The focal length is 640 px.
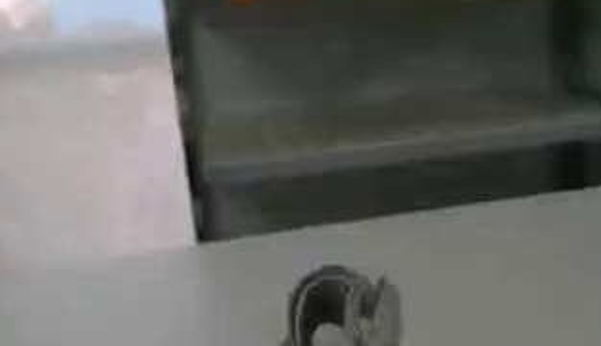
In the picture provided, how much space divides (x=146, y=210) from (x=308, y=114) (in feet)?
1.860

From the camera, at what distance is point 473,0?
1.525 metres

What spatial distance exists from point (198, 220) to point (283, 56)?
427 mm

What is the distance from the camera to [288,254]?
563 mm

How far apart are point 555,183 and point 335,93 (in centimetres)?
63.0

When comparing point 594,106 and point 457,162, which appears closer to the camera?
point 594,106

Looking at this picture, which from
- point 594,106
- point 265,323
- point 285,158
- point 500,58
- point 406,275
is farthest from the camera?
point 500,58

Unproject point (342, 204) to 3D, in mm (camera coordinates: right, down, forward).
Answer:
(106, 80, 1557)

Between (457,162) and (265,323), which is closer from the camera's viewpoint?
(265,323)

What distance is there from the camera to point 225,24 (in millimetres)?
1445

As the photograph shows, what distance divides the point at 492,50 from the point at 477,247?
1.127 meters

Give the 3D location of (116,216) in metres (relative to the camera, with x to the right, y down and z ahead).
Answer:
(-0.497, 0.119, 1.730)

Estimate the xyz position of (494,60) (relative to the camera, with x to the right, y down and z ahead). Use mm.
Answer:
(481, -276, 1569)

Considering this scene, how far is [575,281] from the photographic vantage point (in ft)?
1.527

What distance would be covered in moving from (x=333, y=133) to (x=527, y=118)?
39.5cm

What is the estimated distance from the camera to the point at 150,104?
166.2 cm

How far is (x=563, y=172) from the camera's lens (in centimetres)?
160.9

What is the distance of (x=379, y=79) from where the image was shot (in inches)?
60.36

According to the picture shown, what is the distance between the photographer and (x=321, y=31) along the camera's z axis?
148.2cm

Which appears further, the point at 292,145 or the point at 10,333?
the point at 292,145

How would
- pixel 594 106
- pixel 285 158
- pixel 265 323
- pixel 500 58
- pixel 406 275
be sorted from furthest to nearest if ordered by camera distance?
pixel 500 58, pixel 594 106, pixel 285 158, pixel 406 275, pixel 265 323

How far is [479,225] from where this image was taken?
59.3cm

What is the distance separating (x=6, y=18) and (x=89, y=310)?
4.333 feet
